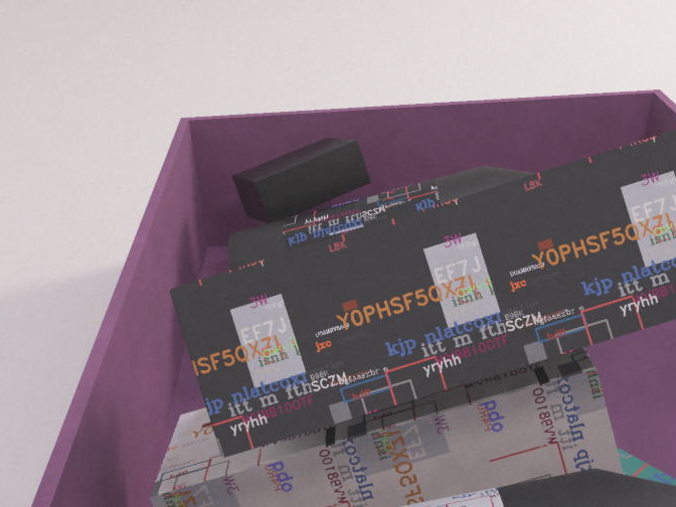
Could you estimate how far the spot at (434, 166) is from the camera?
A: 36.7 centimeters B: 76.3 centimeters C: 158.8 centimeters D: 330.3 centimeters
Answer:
B
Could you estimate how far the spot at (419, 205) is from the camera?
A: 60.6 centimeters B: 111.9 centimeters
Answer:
A
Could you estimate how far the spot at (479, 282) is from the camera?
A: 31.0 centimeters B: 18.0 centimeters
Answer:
A
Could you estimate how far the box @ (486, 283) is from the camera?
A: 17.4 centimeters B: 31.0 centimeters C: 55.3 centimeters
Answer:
B
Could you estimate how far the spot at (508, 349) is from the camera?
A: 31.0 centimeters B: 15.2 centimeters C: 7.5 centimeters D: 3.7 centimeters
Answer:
A
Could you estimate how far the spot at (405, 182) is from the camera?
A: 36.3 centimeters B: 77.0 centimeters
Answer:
B
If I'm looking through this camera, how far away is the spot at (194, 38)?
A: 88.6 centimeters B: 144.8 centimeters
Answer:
B
